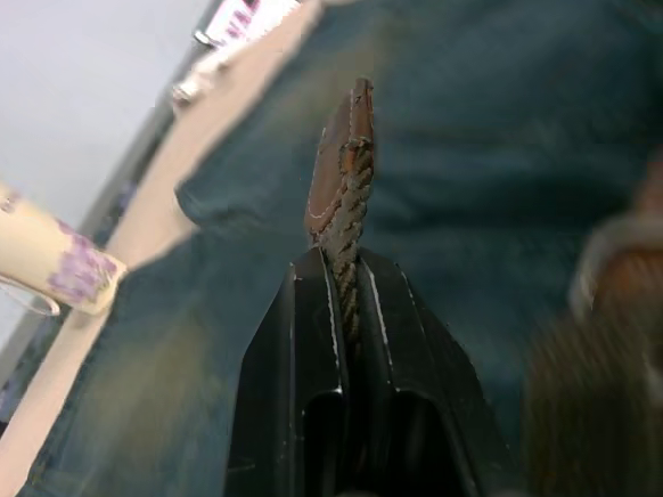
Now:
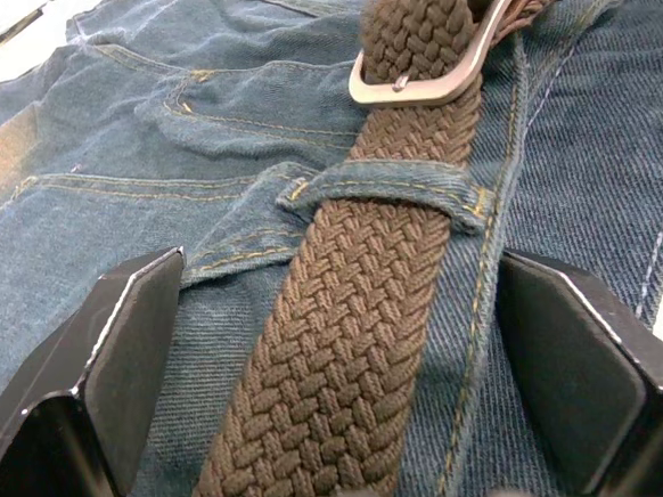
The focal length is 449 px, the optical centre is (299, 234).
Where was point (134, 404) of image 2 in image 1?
on the gripper
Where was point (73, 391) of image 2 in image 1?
on the gripper
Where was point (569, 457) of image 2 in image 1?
on the gripper
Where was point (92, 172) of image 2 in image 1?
hidden
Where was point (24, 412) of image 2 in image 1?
on the gripper
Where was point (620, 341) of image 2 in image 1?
on the gripper
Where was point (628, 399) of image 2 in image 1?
on the gripper
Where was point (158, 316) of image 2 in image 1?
on the gripper
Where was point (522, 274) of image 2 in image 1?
on the gripper
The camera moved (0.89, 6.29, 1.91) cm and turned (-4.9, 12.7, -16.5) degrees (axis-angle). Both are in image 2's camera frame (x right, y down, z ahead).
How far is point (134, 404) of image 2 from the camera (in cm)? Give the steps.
In image 1: it moves with the camera, so can't triangulate
Depth ≈ 7.3 cm
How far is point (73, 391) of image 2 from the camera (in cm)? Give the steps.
In image 1: it moves with the camera, so can't triangulate
Depth ≈ 5.8 cm
